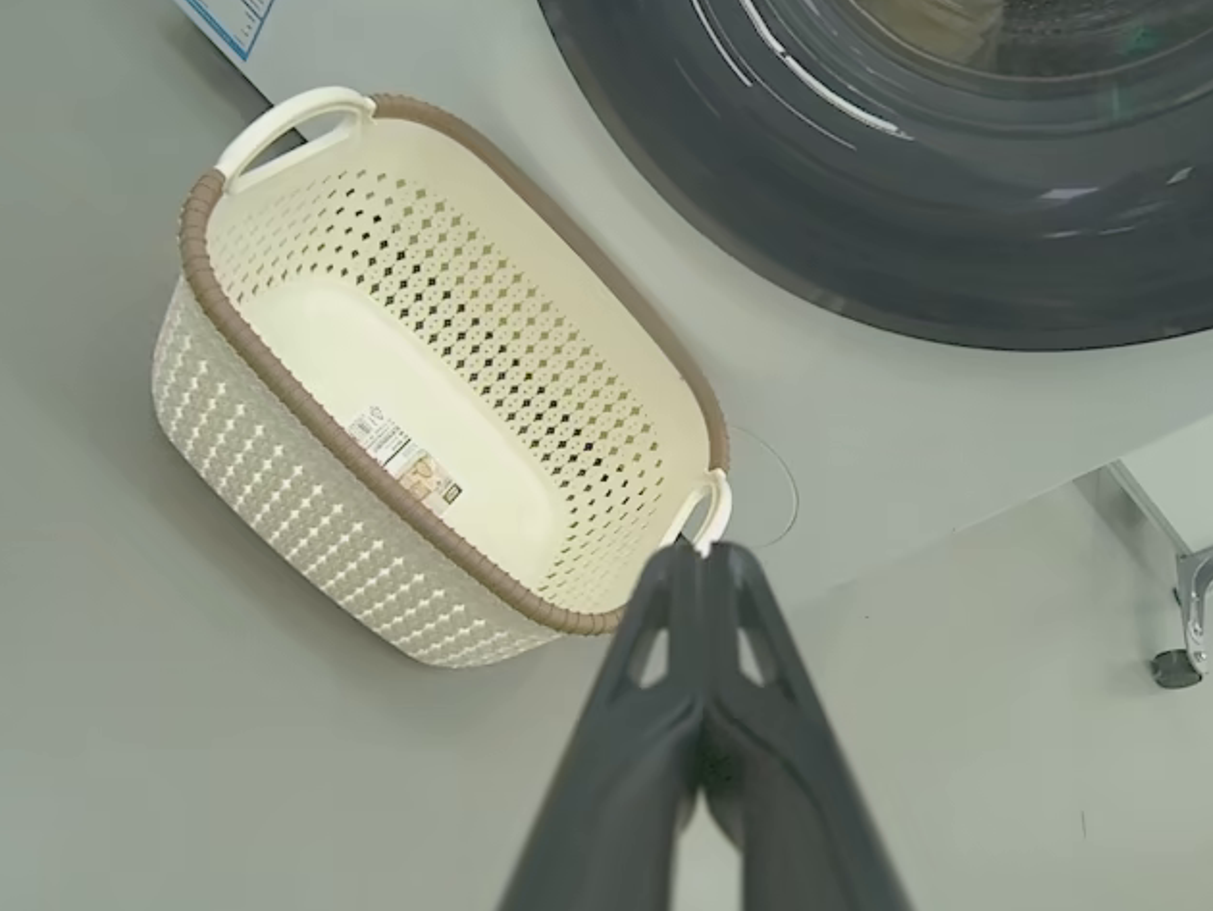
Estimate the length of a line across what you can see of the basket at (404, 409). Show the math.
Real size ≈ 24.4 cm
Edges: (270, 543), (581, 233)
Size in the image = √((581 − 270)² + (543 − 233)²) = 439 px
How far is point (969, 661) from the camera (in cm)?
90.9
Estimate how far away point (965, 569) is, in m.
0.985
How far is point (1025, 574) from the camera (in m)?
1.075
